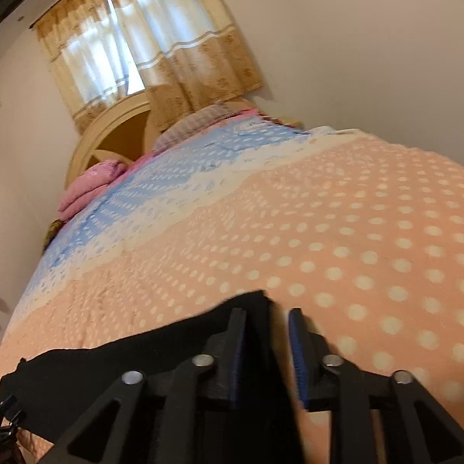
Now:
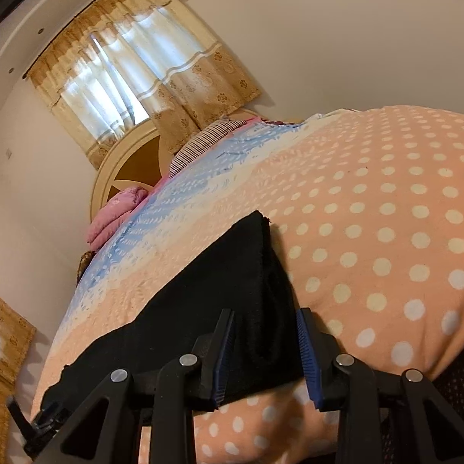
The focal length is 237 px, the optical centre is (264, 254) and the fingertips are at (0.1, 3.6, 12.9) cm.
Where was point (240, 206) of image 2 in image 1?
[226, 235]
